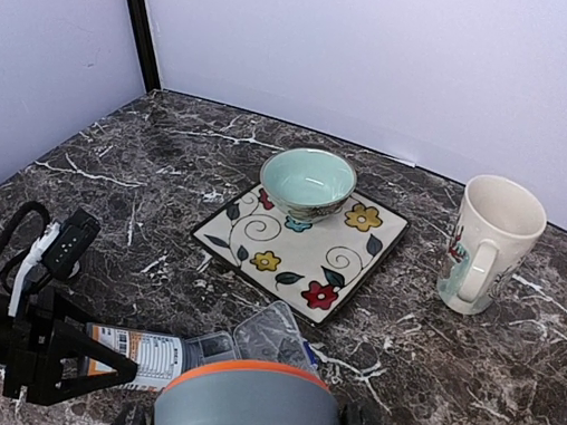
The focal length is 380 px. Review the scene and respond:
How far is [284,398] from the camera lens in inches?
3.15

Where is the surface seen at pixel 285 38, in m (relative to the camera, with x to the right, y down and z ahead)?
(0.008, -0.314, 0.644)

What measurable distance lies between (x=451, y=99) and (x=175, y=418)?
592 mm

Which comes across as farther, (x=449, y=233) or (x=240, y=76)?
(x=240, y=76)

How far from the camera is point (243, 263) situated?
440 mm

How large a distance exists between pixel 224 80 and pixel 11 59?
1.476 ft

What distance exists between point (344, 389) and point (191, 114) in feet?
2.02

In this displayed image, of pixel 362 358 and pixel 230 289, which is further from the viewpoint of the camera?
pixel 230 289

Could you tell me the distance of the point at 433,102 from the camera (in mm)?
562

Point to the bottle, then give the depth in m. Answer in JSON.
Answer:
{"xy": [137, 354], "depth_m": 0.276}

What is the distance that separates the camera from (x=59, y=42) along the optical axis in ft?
2.13

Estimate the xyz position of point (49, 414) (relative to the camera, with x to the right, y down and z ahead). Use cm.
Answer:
(-23.5, 20.6, 30.0)

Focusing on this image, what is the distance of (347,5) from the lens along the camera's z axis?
1.788 ft

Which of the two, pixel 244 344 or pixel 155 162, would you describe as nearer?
pixel 244 344

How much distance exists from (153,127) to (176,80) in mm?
204

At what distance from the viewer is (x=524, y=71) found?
45.0 cm

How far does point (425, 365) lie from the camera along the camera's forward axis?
35.9 cm

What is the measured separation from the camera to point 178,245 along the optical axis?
0.48 m

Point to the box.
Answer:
(271,335)
